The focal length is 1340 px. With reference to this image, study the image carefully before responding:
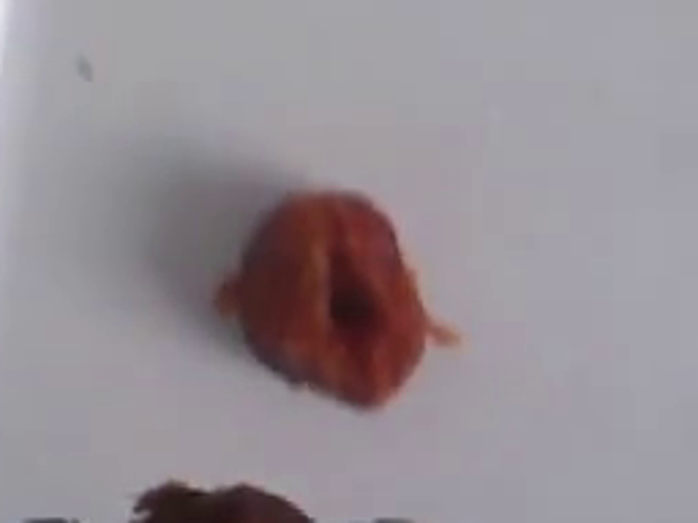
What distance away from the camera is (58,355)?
0.192 metres

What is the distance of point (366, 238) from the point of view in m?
0.167

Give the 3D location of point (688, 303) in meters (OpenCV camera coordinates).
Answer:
(0.044, 0.005, 0.182)

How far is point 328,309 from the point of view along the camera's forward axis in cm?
16.7

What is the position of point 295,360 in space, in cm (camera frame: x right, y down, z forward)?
(-0.7, 1.3, 16.9)

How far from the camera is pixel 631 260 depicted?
182 millimetres

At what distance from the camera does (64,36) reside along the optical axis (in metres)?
0.187

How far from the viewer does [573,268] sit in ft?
0.600

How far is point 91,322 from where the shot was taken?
0.628 ft

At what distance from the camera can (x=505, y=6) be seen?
0.593 ft

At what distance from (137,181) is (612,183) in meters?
0.065

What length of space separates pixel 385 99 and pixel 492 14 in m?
0.018

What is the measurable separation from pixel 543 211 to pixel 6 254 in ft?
0.249

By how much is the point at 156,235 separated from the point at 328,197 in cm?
3.1

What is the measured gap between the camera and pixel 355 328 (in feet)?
0.548

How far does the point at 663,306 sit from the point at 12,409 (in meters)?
0.093

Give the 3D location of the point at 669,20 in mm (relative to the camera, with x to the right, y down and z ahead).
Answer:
(41, -31, 179)

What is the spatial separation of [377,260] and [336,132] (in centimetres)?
2.5
